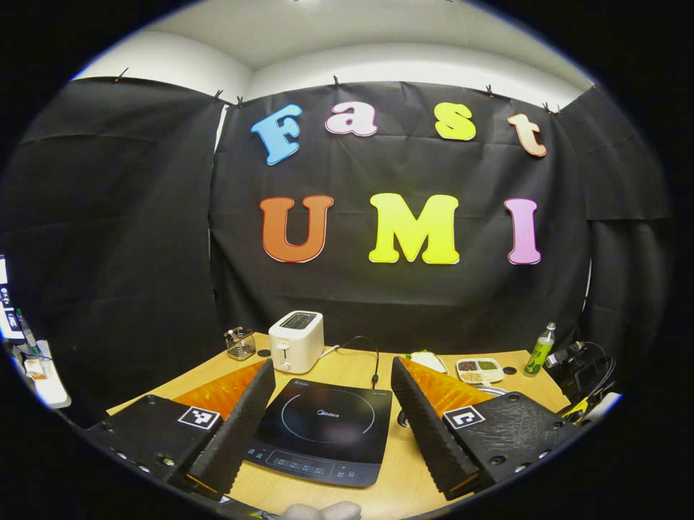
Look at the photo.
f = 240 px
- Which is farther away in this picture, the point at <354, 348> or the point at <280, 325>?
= point at <354, 348>
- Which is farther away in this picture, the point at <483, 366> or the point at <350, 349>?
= point at <350, 349>
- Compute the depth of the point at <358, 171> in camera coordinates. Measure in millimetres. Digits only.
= 814
